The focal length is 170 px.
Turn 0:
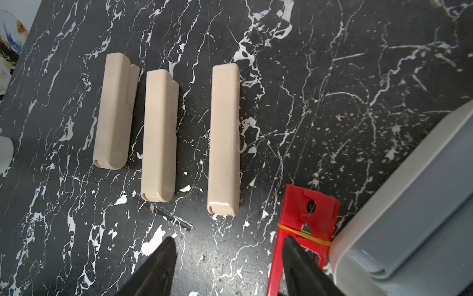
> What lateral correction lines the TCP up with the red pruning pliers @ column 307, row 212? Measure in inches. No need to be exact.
3 in right.
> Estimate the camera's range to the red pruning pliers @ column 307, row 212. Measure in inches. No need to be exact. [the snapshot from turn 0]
6 in.
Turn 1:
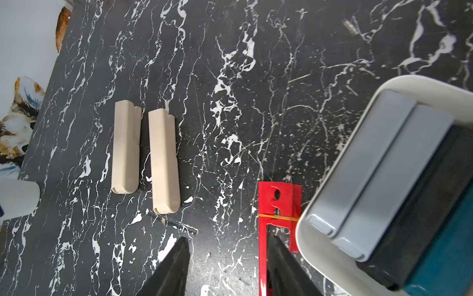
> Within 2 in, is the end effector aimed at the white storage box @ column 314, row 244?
No.
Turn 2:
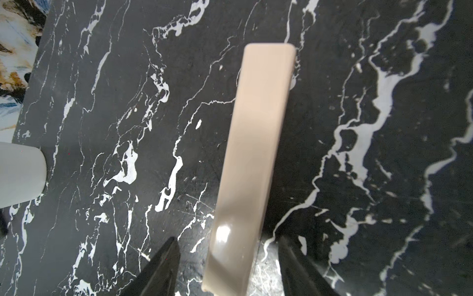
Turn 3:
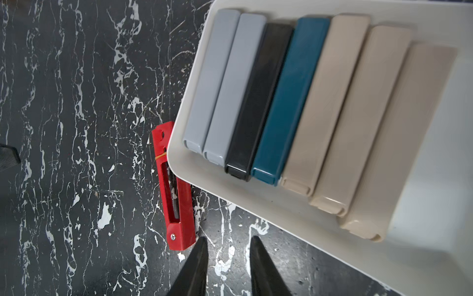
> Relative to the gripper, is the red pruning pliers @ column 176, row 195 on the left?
Yes.
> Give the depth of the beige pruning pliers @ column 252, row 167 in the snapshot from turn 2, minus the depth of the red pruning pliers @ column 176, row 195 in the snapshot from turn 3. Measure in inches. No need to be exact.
-5 in.
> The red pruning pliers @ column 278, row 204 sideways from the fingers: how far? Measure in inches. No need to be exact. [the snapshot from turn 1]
2 in right.
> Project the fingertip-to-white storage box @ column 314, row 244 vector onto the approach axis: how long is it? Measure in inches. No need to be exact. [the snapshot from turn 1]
2 in.
